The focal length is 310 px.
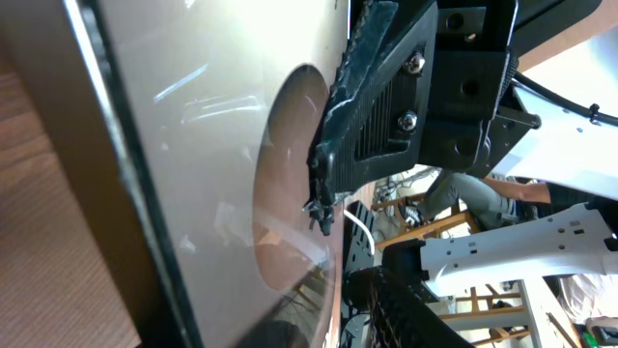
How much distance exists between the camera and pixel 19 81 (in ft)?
1.008

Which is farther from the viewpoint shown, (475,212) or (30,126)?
(475,212)

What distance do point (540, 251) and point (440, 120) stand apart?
30.7 centimetres

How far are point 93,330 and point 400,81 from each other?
0.326 m

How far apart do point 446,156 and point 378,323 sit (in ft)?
0.241

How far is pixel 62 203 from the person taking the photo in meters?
0.293

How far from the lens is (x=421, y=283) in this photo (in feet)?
1.305

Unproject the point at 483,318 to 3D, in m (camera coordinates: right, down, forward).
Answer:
(0.851, 0.711, 1.535)

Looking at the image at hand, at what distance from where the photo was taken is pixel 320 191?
80 mm

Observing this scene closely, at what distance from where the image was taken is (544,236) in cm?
34.0

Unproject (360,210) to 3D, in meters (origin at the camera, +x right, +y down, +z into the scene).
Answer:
(0.103, 0.074, 0.651)

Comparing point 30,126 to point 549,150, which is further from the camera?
point 30,126

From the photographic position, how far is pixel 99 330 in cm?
27.7

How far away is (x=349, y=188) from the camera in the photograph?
3.55 inches

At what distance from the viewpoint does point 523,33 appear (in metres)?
0.174

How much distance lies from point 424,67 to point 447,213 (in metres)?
1.996

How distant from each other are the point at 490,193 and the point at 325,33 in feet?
6.031

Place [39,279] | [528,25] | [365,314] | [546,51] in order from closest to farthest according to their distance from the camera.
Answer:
[528,25], [39,279], [365,314], [546,51]

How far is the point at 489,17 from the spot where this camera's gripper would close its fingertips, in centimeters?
11.2

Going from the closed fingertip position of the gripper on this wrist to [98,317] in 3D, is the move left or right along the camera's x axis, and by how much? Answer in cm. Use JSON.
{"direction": "left", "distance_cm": 19.1}

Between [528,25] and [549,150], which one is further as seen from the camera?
[549,150]

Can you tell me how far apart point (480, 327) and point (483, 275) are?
4.876ft

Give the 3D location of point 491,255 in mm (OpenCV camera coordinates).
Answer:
(211, 95, 366)

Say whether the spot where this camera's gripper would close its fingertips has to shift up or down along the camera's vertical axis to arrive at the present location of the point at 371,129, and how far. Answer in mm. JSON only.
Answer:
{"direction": "up", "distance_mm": 48}

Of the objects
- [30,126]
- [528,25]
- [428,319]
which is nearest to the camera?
[428,319]

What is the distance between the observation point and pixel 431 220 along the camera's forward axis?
1960mm

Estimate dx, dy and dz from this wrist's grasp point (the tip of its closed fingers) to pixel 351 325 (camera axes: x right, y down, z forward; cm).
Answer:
(6.1, 19.2, 37.4)
